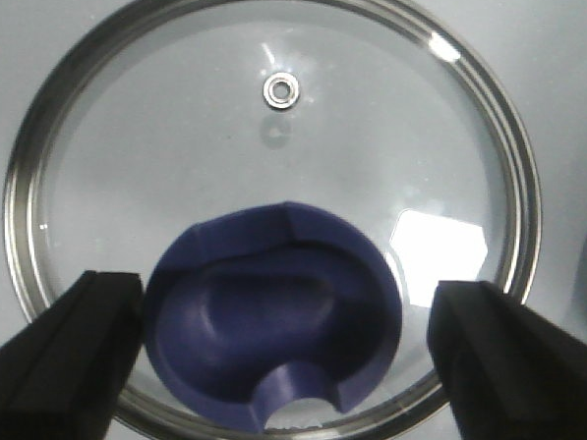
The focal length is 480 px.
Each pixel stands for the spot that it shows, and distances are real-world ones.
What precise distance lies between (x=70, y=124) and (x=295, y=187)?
0.254 feet

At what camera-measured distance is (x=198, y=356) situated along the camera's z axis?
0.407 ft

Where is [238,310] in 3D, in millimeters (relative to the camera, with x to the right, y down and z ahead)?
(-14, 23, 124)

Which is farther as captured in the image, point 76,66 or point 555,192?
point 555,192

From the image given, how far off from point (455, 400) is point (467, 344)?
0.46 inches

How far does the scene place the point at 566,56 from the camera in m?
0.156

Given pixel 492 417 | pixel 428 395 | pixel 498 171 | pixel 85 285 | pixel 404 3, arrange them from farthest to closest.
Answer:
pixel 428 395 → pixel 498 171 → pixel 404 3 → pixel 85 285 → pixel 492 417

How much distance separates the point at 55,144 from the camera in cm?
15.9

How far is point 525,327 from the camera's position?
0.086m

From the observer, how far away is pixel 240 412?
4.96 inches

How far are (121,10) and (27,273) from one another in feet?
0.311

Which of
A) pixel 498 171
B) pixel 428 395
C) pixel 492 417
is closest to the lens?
pixel 492 417

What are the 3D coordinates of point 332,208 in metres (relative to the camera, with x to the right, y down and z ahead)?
(0.014, -0.004, 0.170)

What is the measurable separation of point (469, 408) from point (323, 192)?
94mm

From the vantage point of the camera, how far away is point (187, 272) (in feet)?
0.384

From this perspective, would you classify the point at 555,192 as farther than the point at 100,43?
Yes

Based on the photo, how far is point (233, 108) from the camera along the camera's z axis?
158 mm

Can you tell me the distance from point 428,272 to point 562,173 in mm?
57

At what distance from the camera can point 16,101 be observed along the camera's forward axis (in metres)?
0.154

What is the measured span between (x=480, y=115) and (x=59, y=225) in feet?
0.487

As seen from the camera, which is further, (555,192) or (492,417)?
(555,192)

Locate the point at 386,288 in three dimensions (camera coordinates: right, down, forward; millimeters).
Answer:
(23, 17, 118)

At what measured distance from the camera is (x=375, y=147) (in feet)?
0.535
